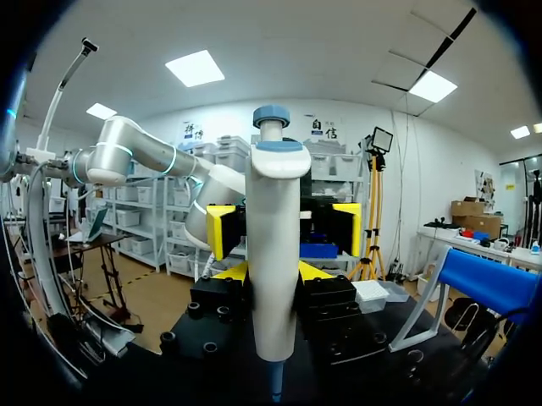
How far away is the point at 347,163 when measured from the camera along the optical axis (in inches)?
68.29

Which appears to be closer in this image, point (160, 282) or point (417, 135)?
point (160, 282)

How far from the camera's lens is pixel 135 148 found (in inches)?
14.60

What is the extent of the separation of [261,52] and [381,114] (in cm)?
197.7

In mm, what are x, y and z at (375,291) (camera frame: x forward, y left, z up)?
(462, -333, -310)

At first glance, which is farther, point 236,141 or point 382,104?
point 382,104

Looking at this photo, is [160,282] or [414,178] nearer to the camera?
[160,282]

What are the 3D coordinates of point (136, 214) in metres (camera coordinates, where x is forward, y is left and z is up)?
(2.375, 2.350, -0.287)

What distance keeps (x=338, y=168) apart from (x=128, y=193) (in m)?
3.03

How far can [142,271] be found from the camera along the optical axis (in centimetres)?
186.3

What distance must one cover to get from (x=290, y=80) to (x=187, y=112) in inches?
71.55

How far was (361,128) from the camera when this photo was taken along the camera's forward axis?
223.5cm

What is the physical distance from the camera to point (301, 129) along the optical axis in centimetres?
233.3

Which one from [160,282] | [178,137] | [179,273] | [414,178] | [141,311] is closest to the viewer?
[141,311]

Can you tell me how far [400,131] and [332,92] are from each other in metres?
1.24

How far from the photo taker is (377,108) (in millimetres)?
2210

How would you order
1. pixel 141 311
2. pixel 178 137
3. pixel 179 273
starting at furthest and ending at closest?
pixel 178 137, pixel 179 273, pixel 141 311

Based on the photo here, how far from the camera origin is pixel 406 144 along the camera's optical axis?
213.8 centimetres

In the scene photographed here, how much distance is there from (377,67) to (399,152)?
4.356 feet

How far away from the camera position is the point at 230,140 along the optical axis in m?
1.89

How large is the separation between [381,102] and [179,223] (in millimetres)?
3298

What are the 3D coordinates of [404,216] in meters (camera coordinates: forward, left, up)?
(2.115, -1.908, -0.272)

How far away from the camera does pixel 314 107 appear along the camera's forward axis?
232.0cm
